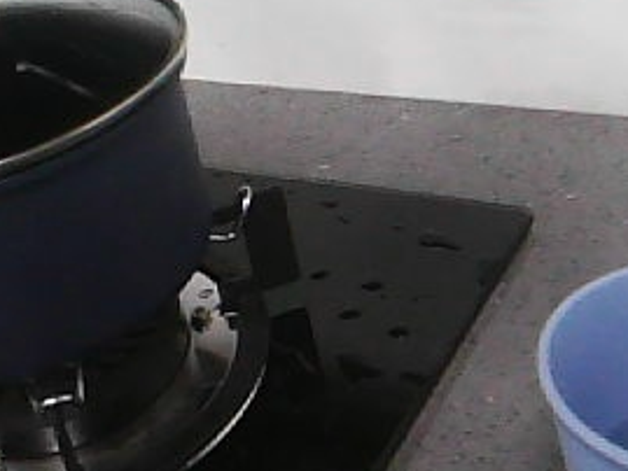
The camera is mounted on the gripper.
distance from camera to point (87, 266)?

15.2 in

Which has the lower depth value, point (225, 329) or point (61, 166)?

point (61, 166)

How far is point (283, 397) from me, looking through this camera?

18.0 in

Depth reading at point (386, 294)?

19.6 in

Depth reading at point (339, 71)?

26.4 in

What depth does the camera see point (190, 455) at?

17.0 in

